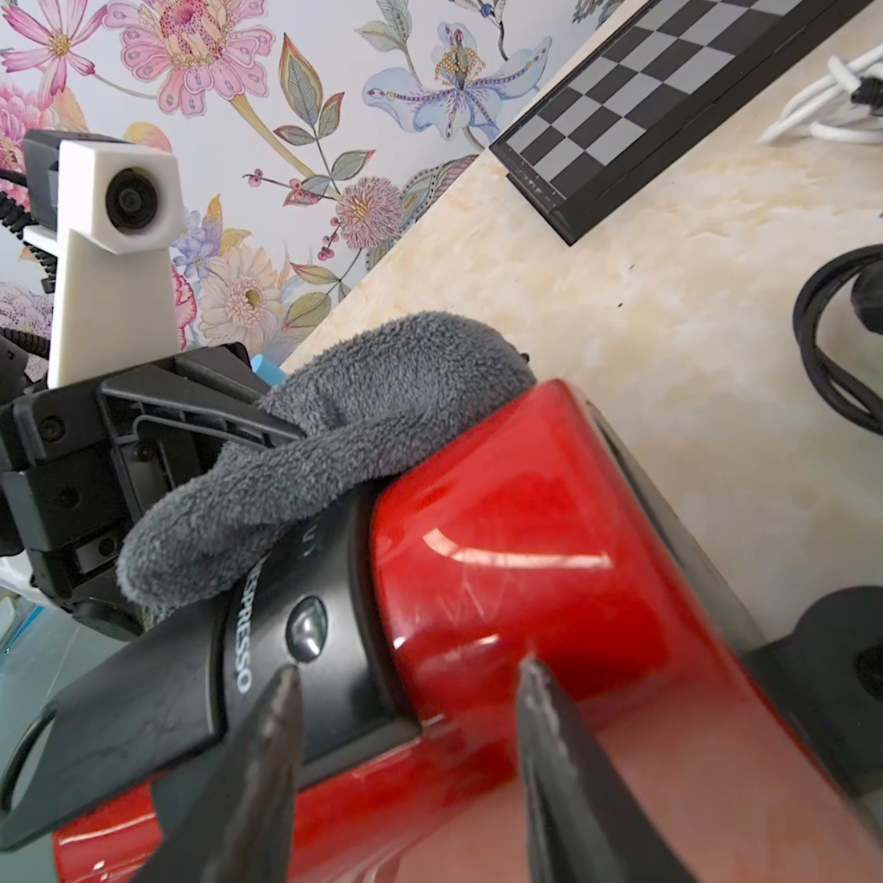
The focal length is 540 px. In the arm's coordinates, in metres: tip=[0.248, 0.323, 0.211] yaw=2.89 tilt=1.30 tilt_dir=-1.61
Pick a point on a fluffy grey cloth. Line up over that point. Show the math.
Fluffy grey cloth: at (419, 378)
Where the gripper would land: (467, 725)
Error right in the image: about 0.004 m
Error up in the image: about 0.071 m
Image right, in the arm's axes = (cos(yaw), sin(yaw)) = (cos(2.89), sin(2.89)) = (-0.969, 0.249)
Image up, in the arm's axes = (-sin(yaw), cos(yaw)) = (-0.249, -0.969)
Move = error right * image right + error up * image up = 0.004 * (-0.969, 0.249) + 0.071 * (-0.249, -0.969) = (-0.022, -0.068) m
New position = tip + move = (0.248, 0.323) + (-0.022, -0.068) = (0.226, 0.255) m
Distance to move = sqrt((-0.022)^2 + (-0.068)^2) = 0.071 m
Lined up to begin with (within 0.02 m)? 0.071 >= 0.02, so no
